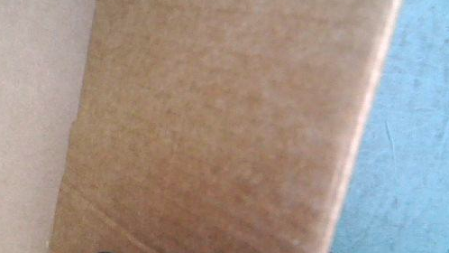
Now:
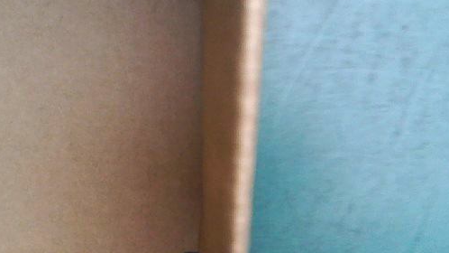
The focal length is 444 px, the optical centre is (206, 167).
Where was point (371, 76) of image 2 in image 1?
[417, 82]
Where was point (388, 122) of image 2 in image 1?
[431, 125]
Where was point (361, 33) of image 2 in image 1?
[409, 44]
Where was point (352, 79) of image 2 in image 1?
[400, 83]
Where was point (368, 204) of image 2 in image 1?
[410, 202]
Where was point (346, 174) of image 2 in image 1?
[391, 172]
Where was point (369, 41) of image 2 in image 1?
[416, 51]
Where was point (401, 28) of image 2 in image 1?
[444, 42]
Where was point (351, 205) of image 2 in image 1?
[394, 201]
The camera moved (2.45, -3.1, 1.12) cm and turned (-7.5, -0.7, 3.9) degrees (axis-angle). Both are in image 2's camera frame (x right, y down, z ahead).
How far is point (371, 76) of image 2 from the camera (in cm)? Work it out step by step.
In image 1: (417, 82)
Lens distortion: small
Without the rotation = (417, 82) rotated by (7.5, 0.7, -3.9) degrees = (423, 4)
Parallax in y = 4 - 76 = -72 px
Pixels from centre = 4 - 167 = -163 px
Depth = (focal length · move down - pixels from centre · move ahead) / parallax = (444 · (-3.1) - (-163) · 1.12) / (-72) = (-1376.4 - (-182.56)) / (-72) = -1193.84 / (-72) = 16.6 cm
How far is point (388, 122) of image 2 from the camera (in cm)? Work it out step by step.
In image 1: (431, 125)
Lens distortion: small
Without the rotation = (431, 125) rotated by (7.5, 0.7, -3.9) degrees = (438, 49)
Parallax in y = 49 - 122 = -73 px
Pixels from centre = 49 - 167 = -118 px
Depth = (focal length · move down - pixels from centre · move ahead) / parallax = (444 · (-3.1) - (-118) · 1.12) / (-73) = (-1376.4 - (-132.16)) / (-73) = -1244.24 / (-73) = 17.0 cm
